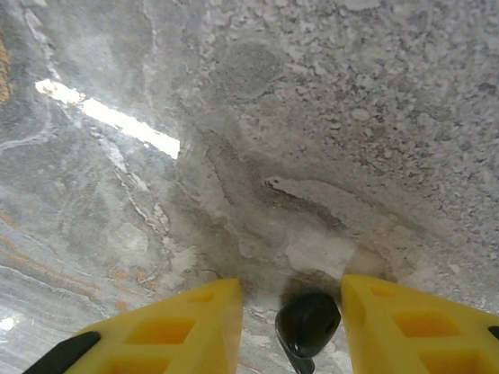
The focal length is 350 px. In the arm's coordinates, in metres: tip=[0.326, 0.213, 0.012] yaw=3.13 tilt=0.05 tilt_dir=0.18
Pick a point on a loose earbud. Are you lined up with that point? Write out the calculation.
Loose earbud: pixel (307, 322)
Where the gripper would land: (292, 291)
Gap right in the image ≈ 0.004 m
Gap up in the image ≈ -0.005 m
Image right, in the arm's axes = (cos(yaw), sin(yaw)) = (cos(3.13), sin(3.13)) = (-1.000, 0.012)
Image up, in the arm's axes = (-sin(yaw), cos(yaw)) = (-0.012, -1.000)
Move = gap right × image right + gap up × image up = 0.004 × (-1.000, 0.012) + (-0.005) × (-0.012, -1.000) = (-0.004, 0.005) m
Target = tip + move = (0.326, 0.213) + (-0.004, 0.005) = (0.322, 0.218) m
Distance to move = √((-0.004)² + 0.005²) = 0.006 m
Lined up (within 0.02 m)? 0.006 < 0.02, so yes
